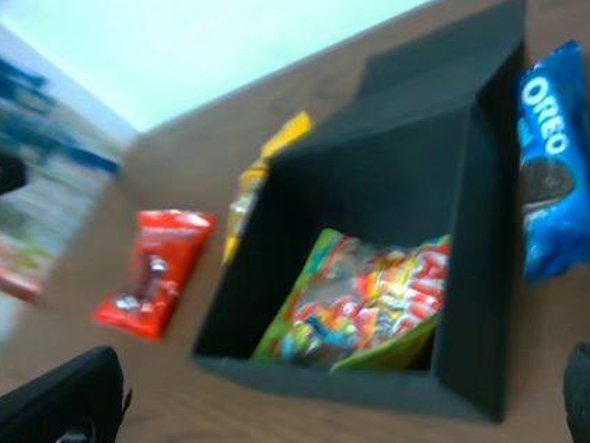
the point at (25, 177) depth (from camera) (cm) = 24
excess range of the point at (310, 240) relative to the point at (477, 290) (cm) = 18
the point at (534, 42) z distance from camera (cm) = 38
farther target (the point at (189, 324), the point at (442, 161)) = point at (189, 324)
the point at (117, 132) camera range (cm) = 104
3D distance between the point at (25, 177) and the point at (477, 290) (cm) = 25
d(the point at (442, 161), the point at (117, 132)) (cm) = 87
